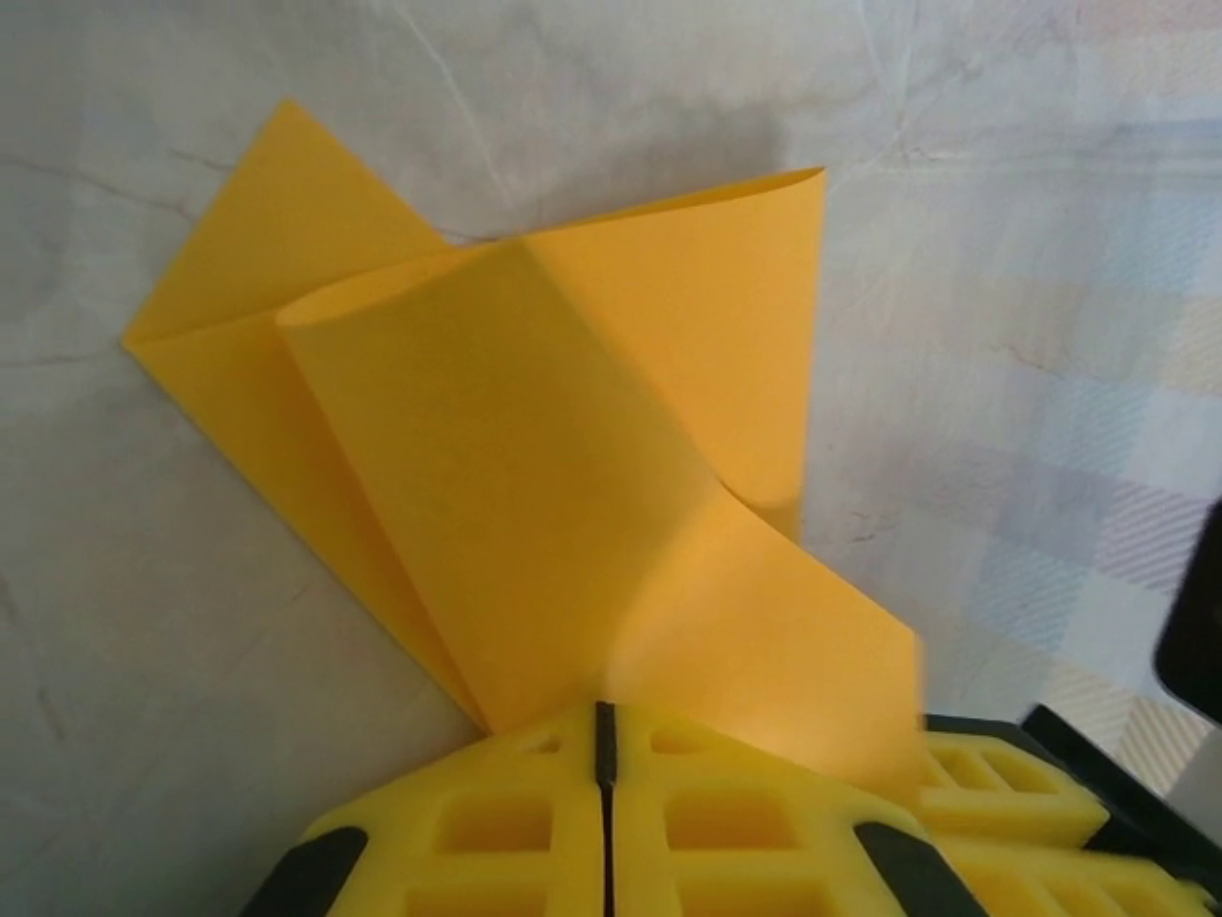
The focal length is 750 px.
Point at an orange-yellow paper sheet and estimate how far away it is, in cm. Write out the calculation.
Pixel: (531, 440)
Edges: (499, 727), (562, 227)
Size in pixels = √((562 − 499)² + (727 − 227)²) = 504 px
Real size ≈ 5.2 cm
Distance from the camera = focal length × real size / size in pixels = 750 × 5.2 / 504 = 7.7 cm
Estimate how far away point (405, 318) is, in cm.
6.1
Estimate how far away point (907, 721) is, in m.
0.114
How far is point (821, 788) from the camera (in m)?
0.068
